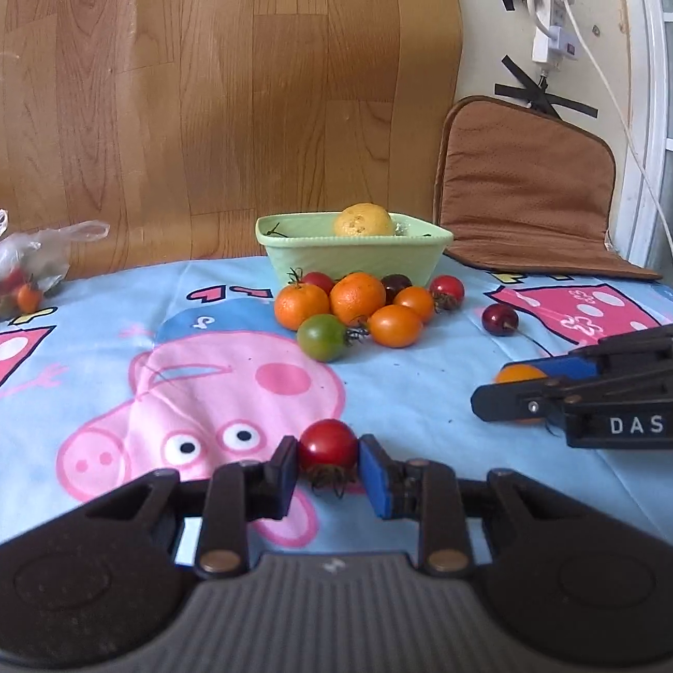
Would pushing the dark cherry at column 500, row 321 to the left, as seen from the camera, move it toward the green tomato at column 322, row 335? Yes.
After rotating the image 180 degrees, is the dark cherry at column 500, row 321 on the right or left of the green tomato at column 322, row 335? Left.
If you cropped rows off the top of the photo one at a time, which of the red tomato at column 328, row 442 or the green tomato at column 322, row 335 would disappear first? The green tomato.
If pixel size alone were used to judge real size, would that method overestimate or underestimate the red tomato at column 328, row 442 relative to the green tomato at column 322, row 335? Overestimate.
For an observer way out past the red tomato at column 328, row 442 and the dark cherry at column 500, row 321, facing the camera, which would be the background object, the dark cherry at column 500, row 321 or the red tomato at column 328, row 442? The red tomato.
